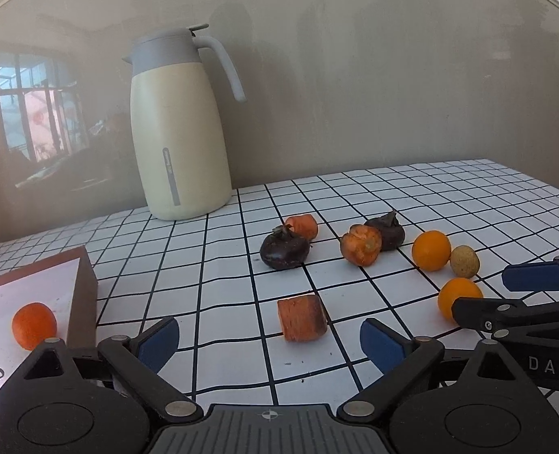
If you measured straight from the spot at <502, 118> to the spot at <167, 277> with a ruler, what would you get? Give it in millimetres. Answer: 801
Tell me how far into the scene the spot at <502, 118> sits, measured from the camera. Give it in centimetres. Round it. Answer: 57
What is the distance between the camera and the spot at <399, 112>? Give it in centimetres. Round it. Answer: 54
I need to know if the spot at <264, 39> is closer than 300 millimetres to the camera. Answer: No.
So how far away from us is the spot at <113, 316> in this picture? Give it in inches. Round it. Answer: 9
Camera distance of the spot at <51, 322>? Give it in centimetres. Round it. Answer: 19
